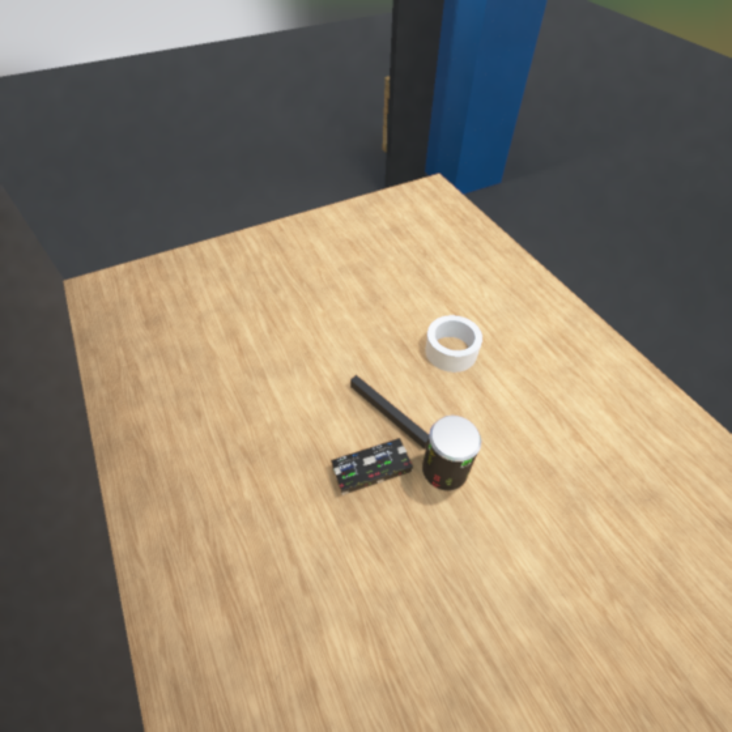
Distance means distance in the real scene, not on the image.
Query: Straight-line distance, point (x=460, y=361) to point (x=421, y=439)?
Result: Around 175 millimetres.
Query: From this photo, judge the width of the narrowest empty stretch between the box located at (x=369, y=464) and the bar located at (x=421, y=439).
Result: Around 21 millimetres.
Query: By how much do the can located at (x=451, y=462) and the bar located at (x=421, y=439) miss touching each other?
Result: Around 10 millimetres.
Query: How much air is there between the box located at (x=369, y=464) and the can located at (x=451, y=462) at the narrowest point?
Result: Around 16 millimetres.
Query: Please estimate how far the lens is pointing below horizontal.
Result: Around 52 deg.
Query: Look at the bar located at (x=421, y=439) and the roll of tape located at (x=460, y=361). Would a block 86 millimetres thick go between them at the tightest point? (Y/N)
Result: Y.
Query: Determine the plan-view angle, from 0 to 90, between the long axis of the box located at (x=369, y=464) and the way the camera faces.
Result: Around 70 deg.
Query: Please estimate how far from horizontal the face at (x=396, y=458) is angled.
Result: Around 0 deg.
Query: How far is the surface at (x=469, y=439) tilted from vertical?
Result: Around 90 deg.
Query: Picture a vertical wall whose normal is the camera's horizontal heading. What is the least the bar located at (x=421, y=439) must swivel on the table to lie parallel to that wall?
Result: Around 45 deg.
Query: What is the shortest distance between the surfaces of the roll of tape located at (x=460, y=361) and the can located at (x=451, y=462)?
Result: Around 162 millimetres.
